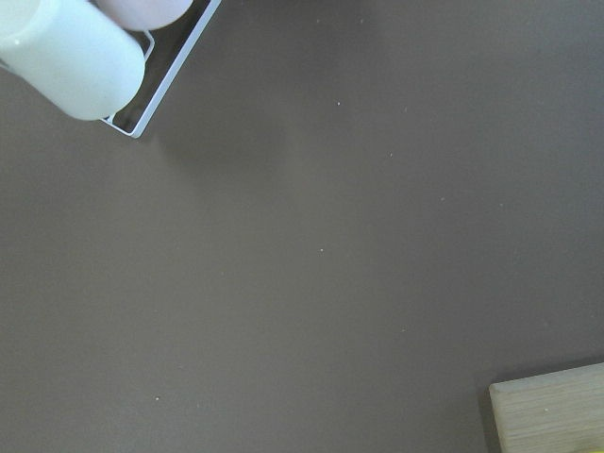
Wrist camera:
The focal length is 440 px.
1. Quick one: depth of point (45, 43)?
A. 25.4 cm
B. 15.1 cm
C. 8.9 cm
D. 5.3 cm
A
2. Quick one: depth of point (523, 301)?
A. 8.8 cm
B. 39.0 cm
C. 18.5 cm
B
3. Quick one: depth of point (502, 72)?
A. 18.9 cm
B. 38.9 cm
B
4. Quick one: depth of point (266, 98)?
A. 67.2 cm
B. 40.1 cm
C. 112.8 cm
B
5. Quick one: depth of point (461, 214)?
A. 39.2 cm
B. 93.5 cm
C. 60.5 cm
A
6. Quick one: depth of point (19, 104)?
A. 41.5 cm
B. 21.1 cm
A
